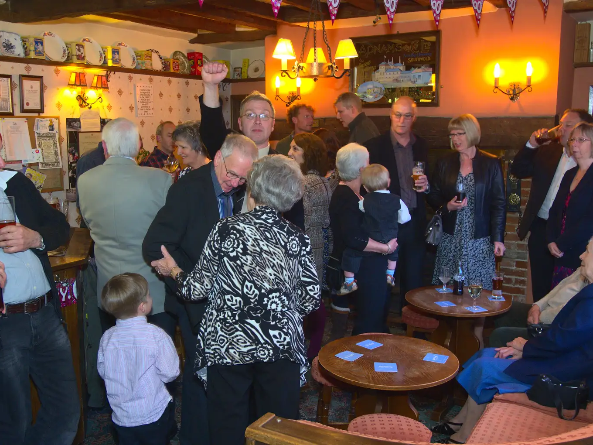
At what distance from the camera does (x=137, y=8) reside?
564cm

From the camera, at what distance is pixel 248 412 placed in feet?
8.14

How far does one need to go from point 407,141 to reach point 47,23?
15.1ft

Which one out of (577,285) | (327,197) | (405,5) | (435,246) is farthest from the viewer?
(405,5)

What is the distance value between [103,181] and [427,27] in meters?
4.90

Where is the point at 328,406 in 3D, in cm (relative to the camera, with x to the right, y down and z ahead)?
(19, 110, 328)

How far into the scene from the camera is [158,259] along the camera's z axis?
8.19 feet

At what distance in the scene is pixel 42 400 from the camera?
261cm

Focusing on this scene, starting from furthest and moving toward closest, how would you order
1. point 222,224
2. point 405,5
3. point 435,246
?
point 405,5 → point 435,246 → point 222,224

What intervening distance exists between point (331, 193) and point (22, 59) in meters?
4.06

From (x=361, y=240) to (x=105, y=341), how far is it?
1.72 meters

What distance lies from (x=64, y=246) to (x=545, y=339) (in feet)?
9.23

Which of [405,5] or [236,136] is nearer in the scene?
[236,136]

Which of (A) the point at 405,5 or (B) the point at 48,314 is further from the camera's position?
(A) the point at 405,5

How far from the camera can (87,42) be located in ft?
22.3

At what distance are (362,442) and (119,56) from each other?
23.1 feet

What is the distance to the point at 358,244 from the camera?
3563 mm

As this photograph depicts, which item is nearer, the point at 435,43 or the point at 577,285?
the point at 577,285

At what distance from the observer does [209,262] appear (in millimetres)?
2159

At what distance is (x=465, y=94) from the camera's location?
21.1ft

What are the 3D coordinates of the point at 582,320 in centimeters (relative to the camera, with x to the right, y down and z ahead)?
(132, 45, 256)

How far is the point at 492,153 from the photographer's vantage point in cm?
635

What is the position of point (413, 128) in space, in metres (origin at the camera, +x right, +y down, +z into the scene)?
(1.41, -1.14, 6.65)
